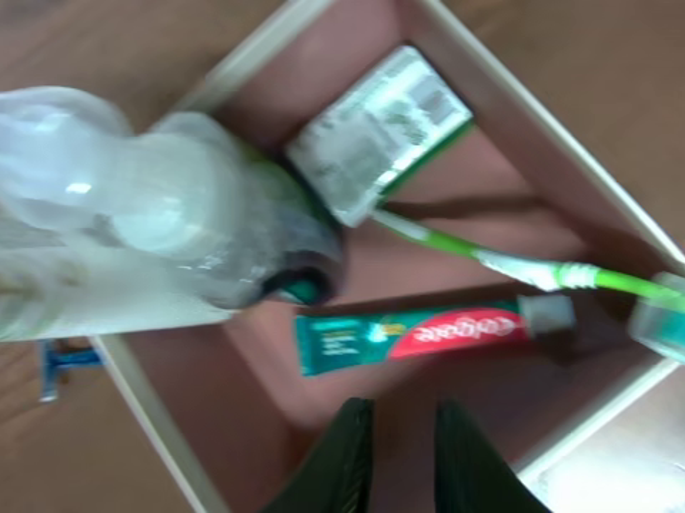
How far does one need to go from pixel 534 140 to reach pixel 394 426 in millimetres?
162

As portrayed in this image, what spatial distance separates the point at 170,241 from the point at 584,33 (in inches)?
9.11

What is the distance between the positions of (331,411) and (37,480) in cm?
20.4

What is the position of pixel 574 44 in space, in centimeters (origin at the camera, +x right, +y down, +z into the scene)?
(12.5, -11.4, 23.6)

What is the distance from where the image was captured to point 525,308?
21.6 centimetres

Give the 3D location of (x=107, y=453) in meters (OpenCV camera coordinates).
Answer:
(-0.144, 0.123, 0.302)

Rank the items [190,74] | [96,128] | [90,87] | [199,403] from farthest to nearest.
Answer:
[90,87], [190,74], [199,403], [96,128]

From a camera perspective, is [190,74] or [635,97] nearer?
[635,97]

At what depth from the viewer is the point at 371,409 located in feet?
0.827

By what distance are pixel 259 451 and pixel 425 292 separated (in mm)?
115

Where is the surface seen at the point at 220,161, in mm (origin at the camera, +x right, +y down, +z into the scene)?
(-40, -32, 161)

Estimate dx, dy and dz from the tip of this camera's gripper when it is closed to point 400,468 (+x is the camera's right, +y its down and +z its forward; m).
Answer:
(0.022, 0.080, 0.151)

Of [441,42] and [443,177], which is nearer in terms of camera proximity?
[441,42]

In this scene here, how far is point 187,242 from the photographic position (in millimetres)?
157

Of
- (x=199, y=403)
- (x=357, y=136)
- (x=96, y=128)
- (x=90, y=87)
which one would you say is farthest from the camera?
(x=90, y=87)

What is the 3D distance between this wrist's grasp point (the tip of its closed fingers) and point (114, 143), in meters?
0.100

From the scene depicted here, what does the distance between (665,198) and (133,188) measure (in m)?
0.236

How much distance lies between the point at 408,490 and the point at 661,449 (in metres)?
0.127

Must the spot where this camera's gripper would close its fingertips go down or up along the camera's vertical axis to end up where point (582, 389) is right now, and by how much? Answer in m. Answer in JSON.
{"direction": "down", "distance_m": 0.020}

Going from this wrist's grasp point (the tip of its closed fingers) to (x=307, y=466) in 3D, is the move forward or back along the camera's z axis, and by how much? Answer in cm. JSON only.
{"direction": "back", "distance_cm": 2.9}

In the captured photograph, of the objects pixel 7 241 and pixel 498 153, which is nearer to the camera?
pixel 7 241

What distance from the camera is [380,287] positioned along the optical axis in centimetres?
25.6

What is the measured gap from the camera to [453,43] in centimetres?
18.0

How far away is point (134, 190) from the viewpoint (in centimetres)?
14.1

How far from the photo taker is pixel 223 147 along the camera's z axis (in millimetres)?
168

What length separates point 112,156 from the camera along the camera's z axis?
0.130 meters

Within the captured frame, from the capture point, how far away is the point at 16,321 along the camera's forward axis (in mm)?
129
